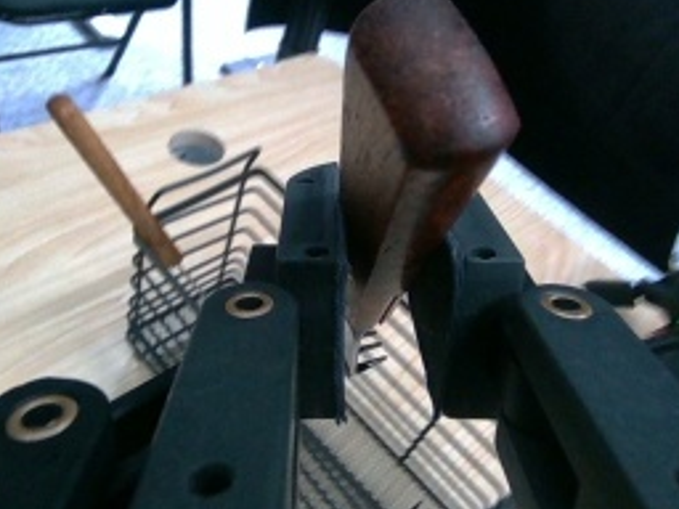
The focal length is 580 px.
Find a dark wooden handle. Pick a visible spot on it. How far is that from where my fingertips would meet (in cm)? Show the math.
Where the fingertips would meet: pixel (370, 234), depth ≈ 11.4 cm
Dark wooden handle: pixel (70, 117), depth ≈ 22.5 cm
Forward = object depth - fingertip depth = 22.5 - 11.4 = 11.1 cm
Right of the fingertips ≈ -10.8 cm
Down from the fingertips ≈ -3.8 cm
Distance = sqrt(forward^2 + right^2 + down^2) = sqrt(11.1^2 + (-10.8)^2 + (-3.8)^2) = 15.9 cm
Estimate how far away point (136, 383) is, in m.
0.344
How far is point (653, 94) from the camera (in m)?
1.170
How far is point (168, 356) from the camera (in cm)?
35.8
